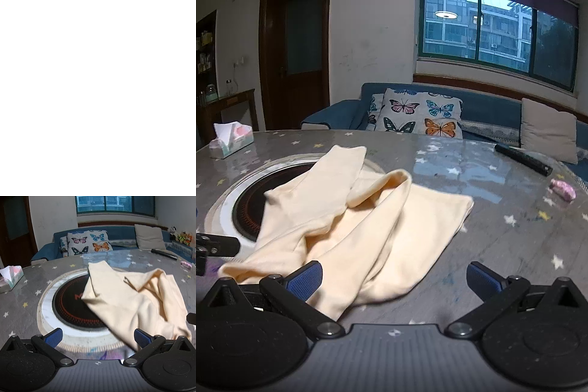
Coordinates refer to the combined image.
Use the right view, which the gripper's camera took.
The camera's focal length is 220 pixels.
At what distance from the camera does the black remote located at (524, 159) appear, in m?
That's 0.475 m.
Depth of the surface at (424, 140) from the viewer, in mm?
566 mm from the camera.
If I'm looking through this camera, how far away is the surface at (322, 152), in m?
The camera is 0.487 m from the surface at (322, 152).
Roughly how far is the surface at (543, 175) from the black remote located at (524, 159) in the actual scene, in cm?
Just about 6.5 cm.
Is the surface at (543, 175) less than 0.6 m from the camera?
Yes
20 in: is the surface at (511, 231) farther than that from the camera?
No
